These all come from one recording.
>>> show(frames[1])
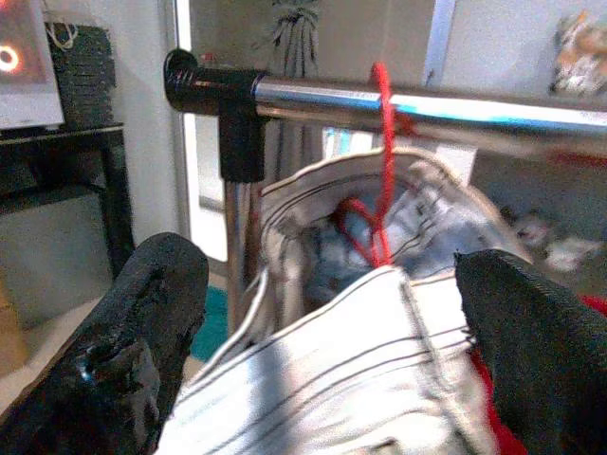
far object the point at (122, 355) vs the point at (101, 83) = The point at (101, 83)
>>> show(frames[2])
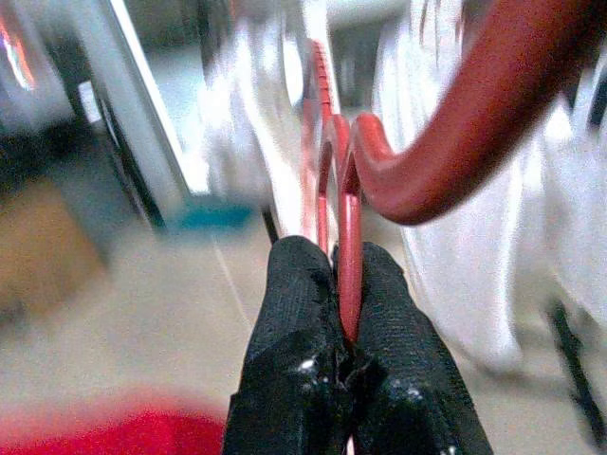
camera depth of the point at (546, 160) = 0.527 m
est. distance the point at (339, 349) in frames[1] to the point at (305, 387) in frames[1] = 0.018 m
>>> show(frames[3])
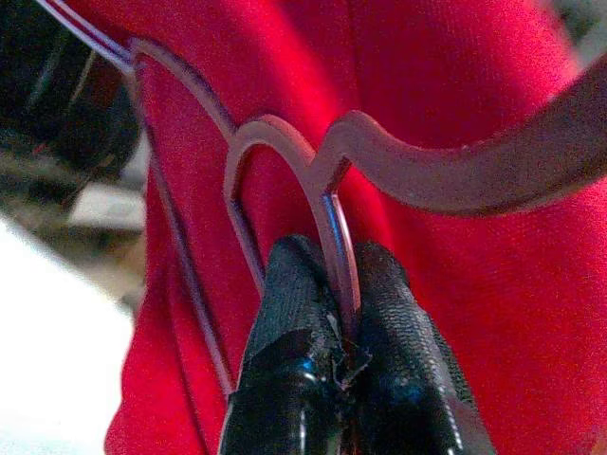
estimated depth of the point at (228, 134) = 0.109 m
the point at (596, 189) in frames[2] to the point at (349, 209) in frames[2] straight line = 0.693 m
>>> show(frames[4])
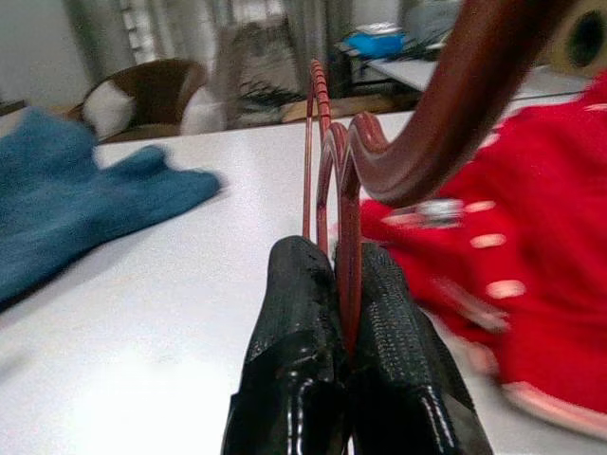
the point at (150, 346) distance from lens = 0.264 m
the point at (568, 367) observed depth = 0.188 m
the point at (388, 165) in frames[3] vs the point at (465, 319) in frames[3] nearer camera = The point at (388, 165) in frames[3]
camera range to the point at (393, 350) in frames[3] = 0.059 m
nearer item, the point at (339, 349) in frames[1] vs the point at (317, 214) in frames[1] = The point at (339, 349) in frames[1]
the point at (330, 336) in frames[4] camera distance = 0.060 m
